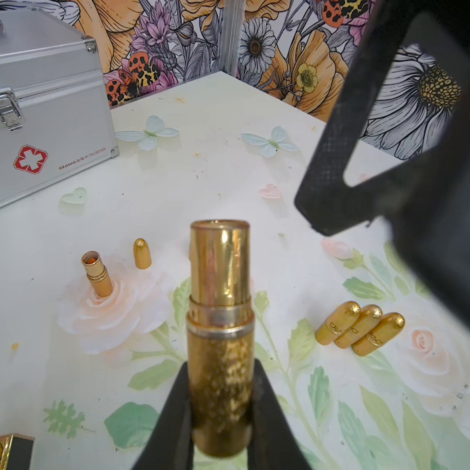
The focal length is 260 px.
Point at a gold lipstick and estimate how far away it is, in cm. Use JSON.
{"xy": [219, 315], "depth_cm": 6.5}
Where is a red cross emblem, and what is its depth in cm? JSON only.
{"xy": [31, 157], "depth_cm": 35.2}
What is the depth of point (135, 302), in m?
0.298
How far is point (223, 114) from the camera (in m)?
0.590
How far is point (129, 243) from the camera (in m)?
0.347
